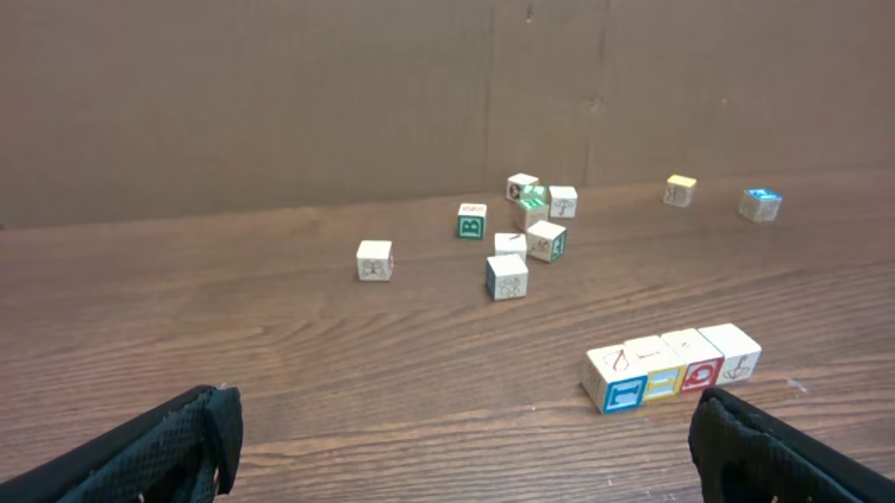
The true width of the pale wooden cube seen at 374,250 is 0.034 meters.
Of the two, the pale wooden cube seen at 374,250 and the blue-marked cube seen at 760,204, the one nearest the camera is the pale wooden cube.
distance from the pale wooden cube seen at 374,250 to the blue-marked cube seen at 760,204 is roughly 0.459 meters
